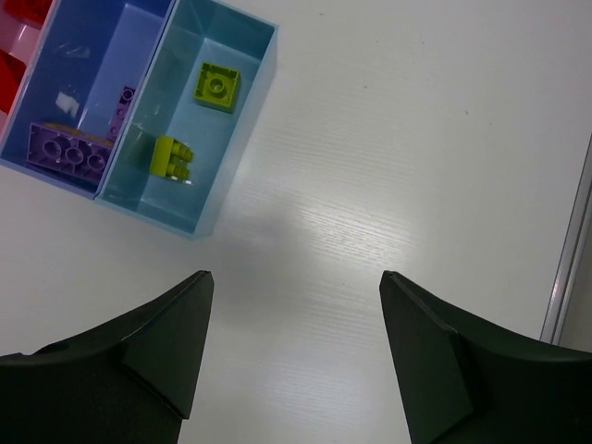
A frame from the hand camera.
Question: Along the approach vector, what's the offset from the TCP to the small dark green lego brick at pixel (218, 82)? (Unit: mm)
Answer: 217

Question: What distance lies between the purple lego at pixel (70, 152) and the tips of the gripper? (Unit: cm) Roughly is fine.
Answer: 23

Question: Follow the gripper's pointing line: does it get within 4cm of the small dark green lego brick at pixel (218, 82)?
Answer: no

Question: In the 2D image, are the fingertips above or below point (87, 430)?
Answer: above

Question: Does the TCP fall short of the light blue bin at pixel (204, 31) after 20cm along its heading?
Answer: yes

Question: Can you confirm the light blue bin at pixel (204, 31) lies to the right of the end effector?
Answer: no

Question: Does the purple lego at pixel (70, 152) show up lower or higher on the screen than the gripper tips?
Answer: higher

